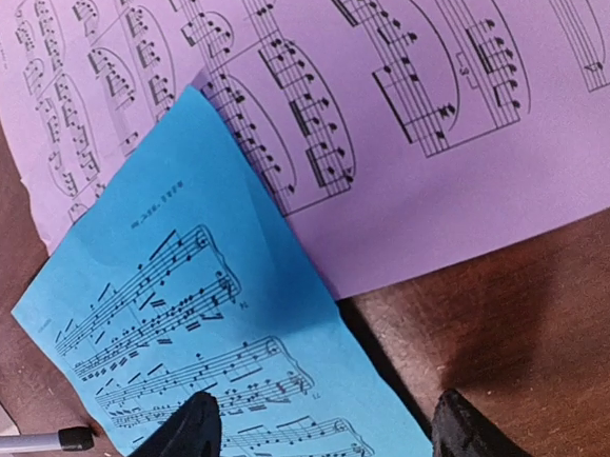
[request] how much deeper in the frame is the point at <436, 384> than the point at <588, 209>
Reply in plain English.
[reply] The point at <436, 384> is more remote from the camera than the point at <588, 209> by 2.9 cm.
[request] what is distance of the point at <302, 204> to the camera
Reply in plain English.
[reply] From the viewpoint of this photo, the point at <302, 204> is 9.6 cm away.
[request] How far does the camera sit from the point at <62, 433>? Reply in plain English.
[reply] Relative to the camera, the point at <62, 433> sits at a depth of 19.3 cm.
[request] Give me the direct distance from the point at <428, 90> to the point at <588, 209>. Reply in plain English.
[reply] The point at <428, 90> and the point at <588, 209> sit about 5.0 cm from each other.
[request] What is the distance between the point at <371, 40> and the point at <438, 54>, measured point to point? Reply in plain English.
[reply] The distance of the point at <371, 40> from the point at <438, 54> is about 1.7 cm.
[request] From where this photo was taken, how far away is the point at <438, 54>? Reply in plain English.
[reply] The scene depth at the point at <438, 54> is 7.3 cm.
